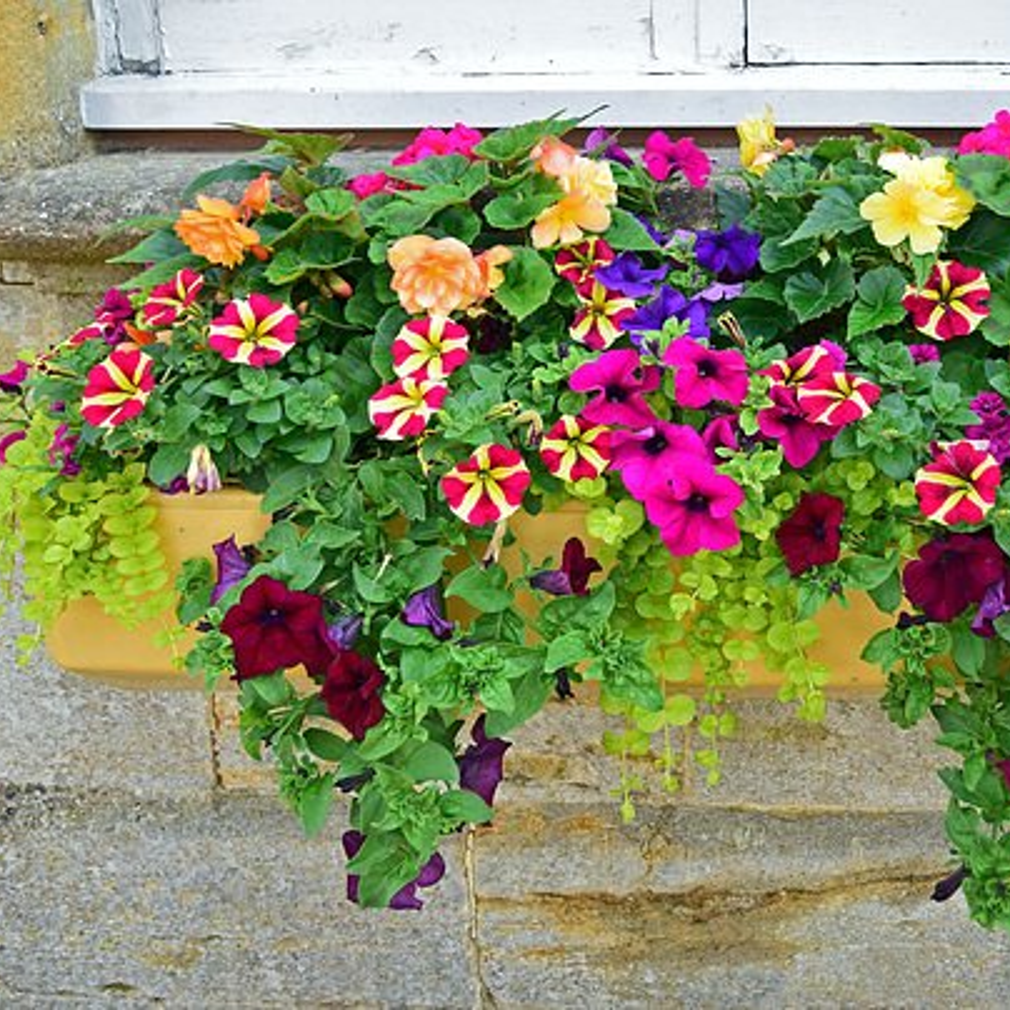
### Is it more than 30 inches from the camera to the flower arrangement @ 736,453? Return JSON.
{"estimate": true}

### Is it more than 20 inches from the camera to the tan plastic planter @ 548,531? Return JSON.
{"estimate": true}

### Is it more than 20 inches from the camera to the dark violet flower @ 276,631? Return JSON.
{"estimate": true}

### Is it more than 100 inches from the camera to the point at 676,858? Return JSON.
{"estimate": false}

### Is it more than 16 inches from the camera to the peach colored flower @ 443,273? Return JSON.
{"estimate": true}

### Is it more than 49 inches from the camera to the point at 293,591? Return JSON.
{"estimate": false}

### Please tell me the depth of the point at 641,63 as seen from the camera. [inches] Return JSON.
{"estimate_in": 53.9}

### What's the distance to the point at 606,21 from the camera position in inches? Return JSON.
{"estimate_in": 53.8}

